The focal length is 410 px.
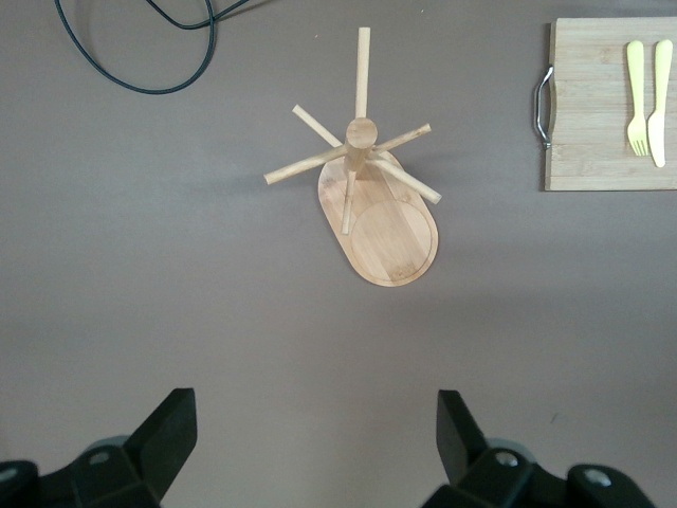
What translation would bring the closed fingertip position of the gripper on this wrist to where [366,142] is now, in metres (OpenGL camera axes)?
(0.029, 0.152, -0.154)

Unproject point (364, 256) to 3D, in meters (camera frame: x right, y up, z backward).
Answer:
(0.033, 0.003, -0.609)

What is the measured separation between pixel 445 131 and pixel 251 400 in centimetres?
50.5

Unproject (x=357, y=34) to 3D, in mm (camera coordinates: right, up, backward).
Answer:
(22, 321, -585)

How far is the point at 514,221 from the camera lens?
24.22 inches

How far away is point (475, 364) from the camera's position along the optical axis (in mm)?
638

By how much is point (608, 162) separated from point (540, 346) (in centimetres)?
29.2

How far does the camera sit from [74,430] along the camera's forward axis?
642mm

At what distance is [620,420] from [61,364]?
885 mm

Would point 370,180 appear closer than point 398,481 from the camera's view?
Yes

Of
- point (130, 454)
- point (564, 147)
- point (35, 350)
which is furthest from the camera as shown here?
point (35, 350)

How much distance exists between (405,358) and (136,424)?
1.432ft

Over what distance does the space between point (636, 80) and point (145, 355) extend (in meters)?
0.824

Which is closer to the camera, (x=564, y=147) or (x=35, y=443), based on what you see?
(x=564, y=147)

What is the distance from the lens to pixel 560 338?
635mm

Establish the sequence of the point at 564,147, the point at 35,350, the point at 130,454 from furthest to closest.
1. the point at 35,350
2. the point at 564,147
3. the point at 130,454

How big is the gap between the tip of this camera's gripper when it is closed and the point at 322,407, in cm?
50.9

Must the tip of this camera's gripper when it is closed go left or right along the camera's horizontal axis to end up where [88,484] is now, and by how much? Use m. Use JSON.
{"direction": "left", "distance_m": 0.050}

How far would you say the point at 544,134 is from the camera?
59.4cm

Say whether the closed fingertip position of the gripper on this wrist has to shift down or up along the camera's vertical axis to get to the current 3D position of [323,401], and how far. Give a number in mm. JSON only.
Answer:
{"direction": "down", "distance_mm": 162}

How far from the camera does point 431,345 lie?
634 millimetres

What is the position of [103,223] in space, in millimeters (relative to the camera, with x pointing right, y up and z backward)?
(-357, 52, -609)

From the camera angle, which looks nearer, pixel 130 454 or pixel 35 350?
pixel 130 454

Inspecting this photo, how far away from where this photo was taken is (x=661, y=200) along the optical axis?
2.014 ft

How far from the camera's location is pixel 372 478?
2.156ft

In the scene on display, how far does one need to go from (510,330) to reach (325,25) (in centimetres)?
53.0

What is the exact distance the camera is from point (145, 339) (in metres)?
0.628
